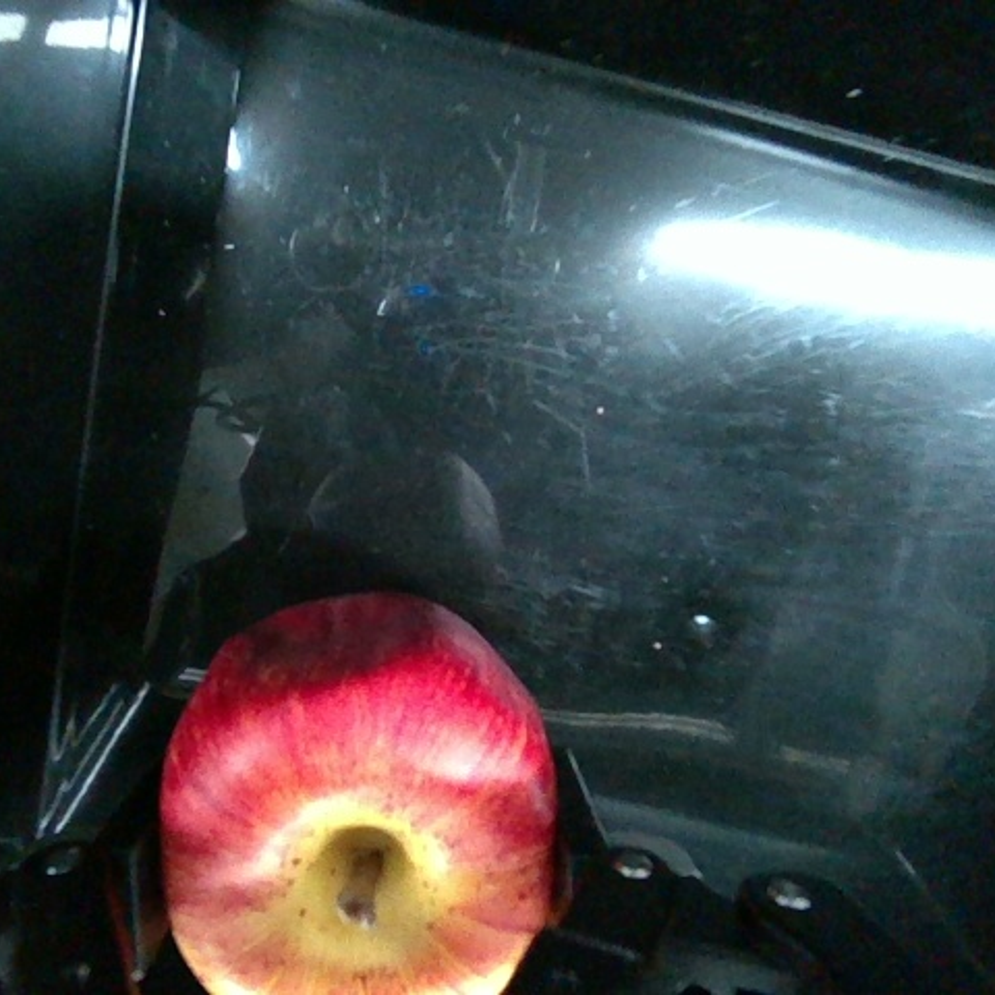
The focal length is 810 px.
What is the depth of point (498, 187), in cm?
16.2
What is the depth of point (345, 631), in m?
0.139
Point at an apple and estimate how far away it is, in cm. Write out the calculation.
Position in the image: (361, 797)
Edges: (162, 793), (554, 793)
Size in the image = 554 - 162 = 392 px
True size ≈ 6.2 cm
Distance = focal length × true size / size in the image = 810 × 6.2 / 392 = 12.8 cm
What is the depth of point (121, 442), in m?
0.170
